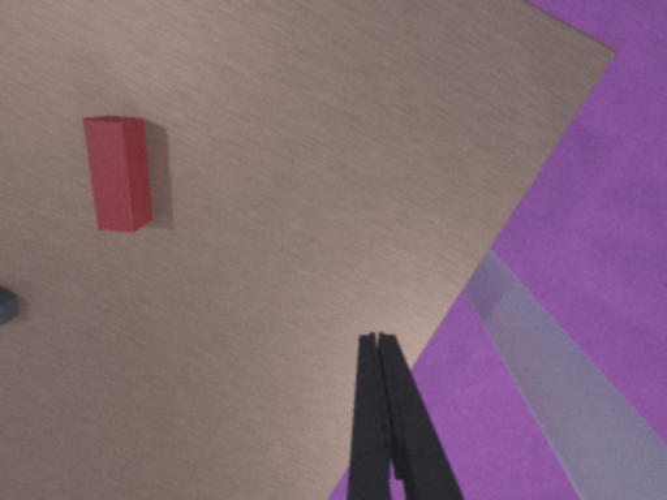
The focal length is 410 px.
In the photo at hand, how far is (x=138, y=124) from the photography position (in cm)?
23.1

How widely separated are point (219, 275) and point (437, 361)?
860 millimetres

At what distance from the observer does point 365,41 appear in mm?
219

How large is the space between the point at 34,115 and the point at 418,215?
0.232m

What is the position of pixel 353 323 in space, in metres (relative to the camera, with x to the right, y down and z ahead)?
(0.014, 0.050, 0.280)

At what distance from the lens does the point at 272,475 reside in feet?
1.093

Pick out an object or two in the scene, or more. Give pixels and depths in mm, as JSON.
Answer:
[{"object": "block", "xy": [119, 172], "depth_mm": 223}]

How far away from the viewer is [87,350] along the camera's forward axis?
0.296m

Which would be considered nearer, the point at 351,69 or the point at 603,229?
the point at 351,69

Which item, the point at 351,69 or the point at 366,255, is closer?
the point at 351,69

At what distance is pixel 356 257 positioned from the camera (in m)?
0.263

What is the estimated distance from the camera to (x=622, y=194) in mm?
859

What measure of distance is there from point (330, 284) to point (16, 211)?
20.3 cm

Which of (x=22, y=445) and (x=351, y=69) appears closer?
(x=351, y=69)

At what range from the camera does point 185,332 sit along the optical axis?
0.288 meters

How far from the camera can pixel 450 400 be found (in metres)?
1.063

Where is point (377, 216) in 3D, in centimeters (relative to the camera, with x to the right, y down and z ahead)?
(2.7, -2.0, 25.3)

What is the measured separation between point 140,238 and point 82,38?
115 millimetres
